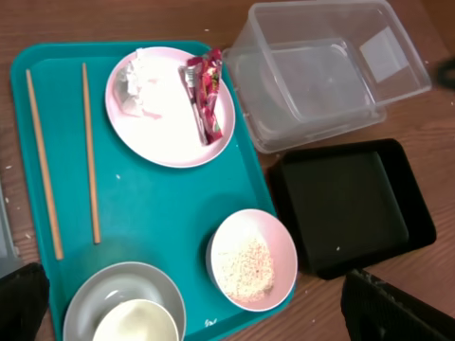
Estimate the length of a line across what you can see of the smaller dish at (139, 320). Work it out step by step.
Physical span ≈ 6.4 cm
Opposite edges: (101, 320), (173, 320)
Apparent span = 173 - 101 = 72 px
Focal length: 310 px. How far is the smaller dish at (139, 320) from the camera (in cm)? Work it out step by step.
Distance = focal length · physical span / apparent span = 310 · 6.4 / 72 = 27.6 cm
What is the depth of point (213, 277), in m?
0.368
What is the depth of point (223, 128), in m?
0.458
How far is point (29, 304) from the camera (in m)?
0.085
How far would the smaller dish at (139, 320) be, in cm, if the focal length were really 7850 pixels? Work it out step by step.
Distance = focal length · physical span / apparent span = 7850 · 6.4 / 72 = 697.8 cm
